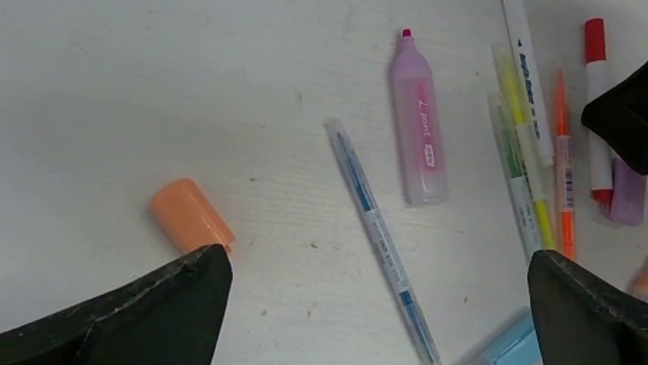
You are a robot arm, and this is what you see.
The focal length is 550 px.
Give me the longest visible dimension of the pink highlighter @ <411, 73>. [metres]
0.102 metres
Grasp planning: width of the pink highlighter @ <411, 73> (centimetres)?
2.2 centimetres
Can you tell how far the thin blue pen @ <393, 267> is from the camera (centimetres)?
30.7 centimetres
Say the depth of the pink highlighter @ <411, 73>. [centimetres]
31.5 centimetres
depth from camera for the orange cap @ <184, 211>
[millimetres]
263 millimetres
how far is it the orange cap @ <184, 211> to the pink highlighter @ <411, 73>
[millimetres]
144 millimetres
